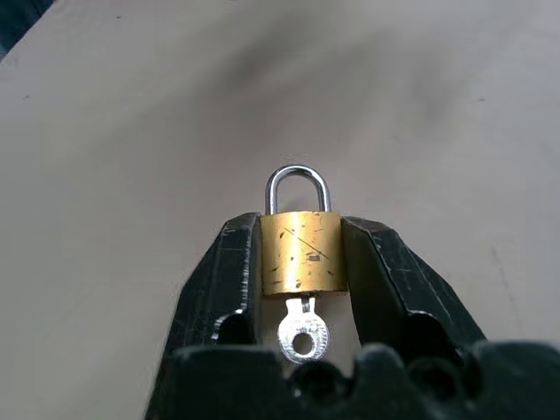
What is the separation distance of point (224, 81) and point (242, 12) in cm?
4.7

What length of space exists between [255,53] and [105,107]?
7.2 centimetres

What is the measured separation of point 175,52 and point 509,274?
16.7 cm

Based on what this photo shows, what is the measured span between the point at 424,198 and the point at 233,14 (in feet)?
0.431

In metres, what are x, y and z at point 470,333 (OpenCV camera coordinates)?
(0.034, 0.022, 0.062)

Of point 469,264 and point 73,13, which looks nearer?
point 469,264

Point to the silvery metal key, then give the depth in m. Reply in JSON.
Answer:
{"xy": [304, 330], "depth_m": 0.096}

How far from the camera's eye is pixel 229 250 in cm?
8.0

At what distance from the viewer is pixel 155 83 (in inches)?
6.20

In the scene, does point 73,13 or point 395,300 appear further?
point 73,13

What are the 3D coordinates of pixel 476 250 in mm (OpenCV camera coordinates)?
(66, 14, 118)

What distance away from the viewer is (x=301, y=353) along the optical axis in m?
0.097

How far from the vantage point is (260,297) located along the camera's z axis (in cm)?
8.3

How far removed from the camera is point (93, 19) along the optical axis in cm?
17.9

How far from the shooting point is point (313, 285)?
91 millimetres

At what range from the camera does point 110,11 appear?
0.181 meters

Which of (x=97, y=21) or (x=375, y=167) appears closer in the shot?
(x=375, y=167)

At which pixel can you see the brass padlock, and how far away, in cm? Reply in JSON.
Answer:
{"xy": [300, 252], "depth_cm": 9.3}

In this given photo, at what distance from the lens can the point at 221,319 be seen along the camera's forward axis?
6.1 centimetres
